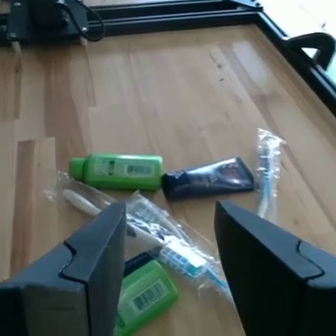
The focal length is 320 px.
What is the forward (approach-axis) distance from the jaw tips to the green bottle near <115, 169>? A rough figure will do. Still 21 centimetres.
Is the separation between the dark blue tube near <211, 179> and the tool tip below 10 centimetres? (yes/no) no
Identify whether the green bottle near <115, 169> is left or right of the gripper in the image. Left.
